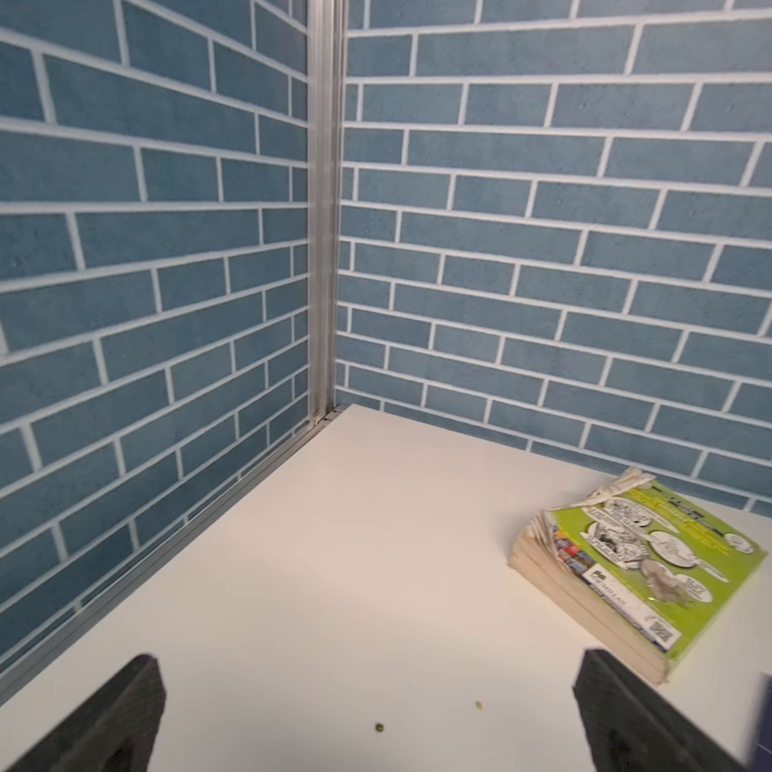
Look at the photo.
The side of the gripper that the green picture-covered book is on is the right.
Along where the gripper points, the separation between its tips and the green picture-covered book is 20.8 cm.
